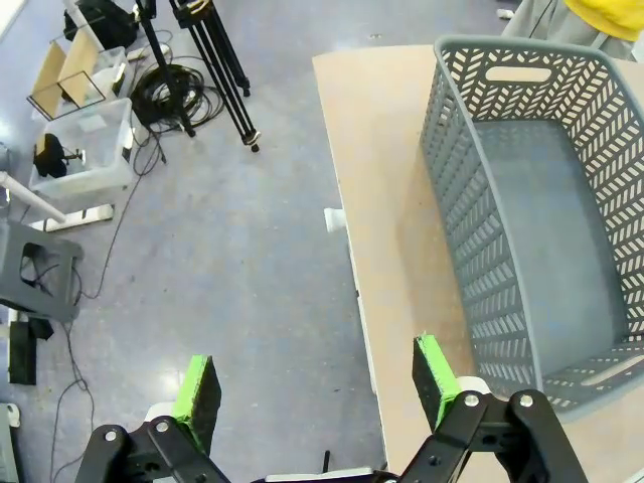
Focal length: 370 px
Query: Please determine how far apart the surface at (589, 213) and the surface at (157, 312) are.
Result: Around 4.2 feet.
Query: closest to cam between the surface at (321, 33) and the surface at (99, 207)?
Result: The surface at (99, 207).
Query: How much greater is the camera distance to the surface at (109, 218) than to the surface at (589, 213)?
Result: Around 3.3 feet.
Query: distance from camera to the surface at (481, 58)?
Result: Around 0.9 feet.
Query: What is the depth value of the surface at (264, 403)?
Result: Around 3.7 feet.
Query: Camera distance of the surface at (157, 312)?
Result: Around 4.0 feet.
